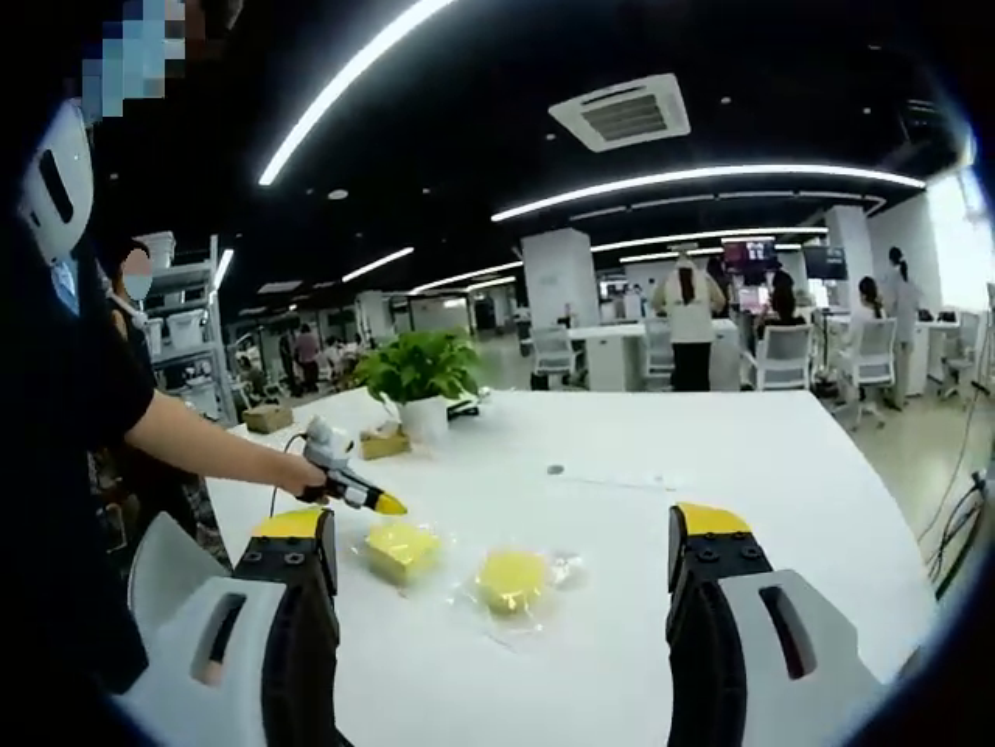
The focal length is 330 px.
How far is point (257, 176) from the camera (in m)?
1.981
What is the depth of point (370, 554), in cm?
39.2
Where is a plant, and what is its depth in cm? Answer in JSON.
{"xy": [426, 364], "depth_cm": 87.6}
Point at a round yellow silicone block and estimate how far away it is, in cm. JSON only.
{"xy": [513, 575], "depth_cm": 32.8}
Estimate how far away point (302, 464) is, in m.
0.421
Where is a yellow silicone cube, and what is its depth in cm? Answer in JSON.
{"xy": [401, 548], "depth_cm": 38.9}
